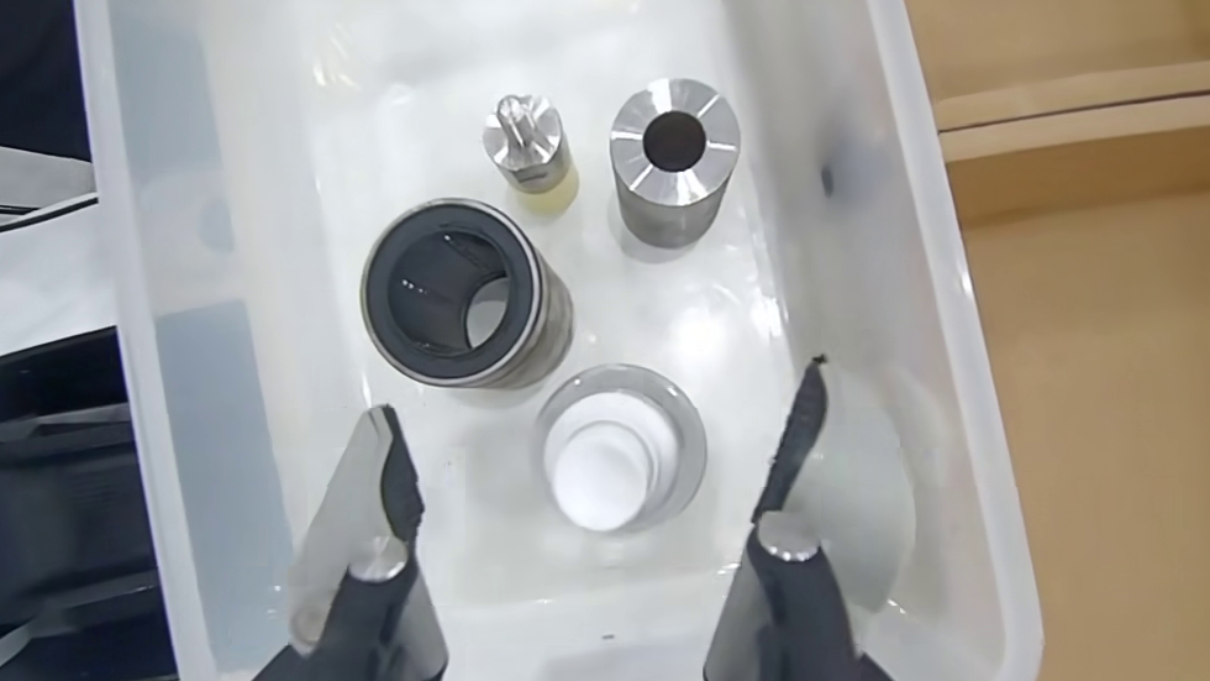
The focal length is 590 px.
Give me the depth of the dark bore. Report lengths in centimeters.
17.3
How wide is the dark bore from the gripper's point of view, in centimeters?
1.9
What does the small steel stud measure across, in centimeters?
2.5
